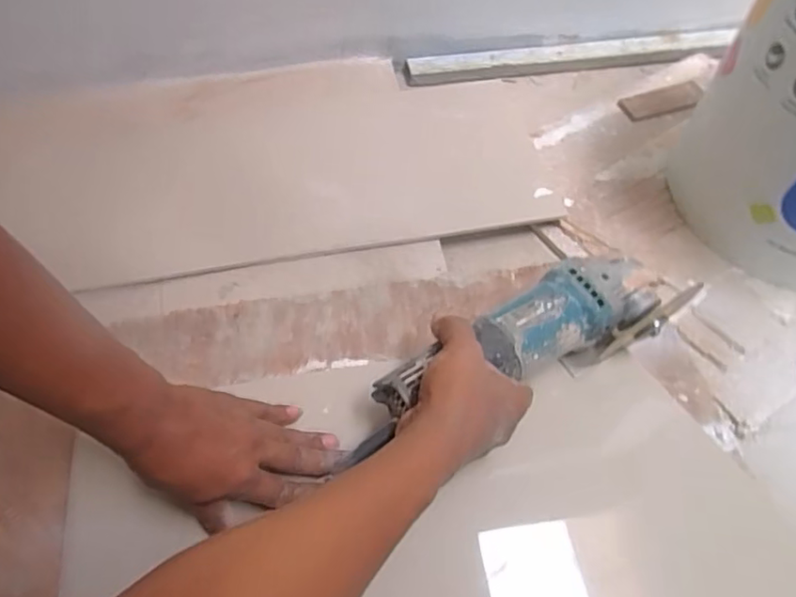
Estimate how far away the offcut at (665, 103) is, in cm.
75.8
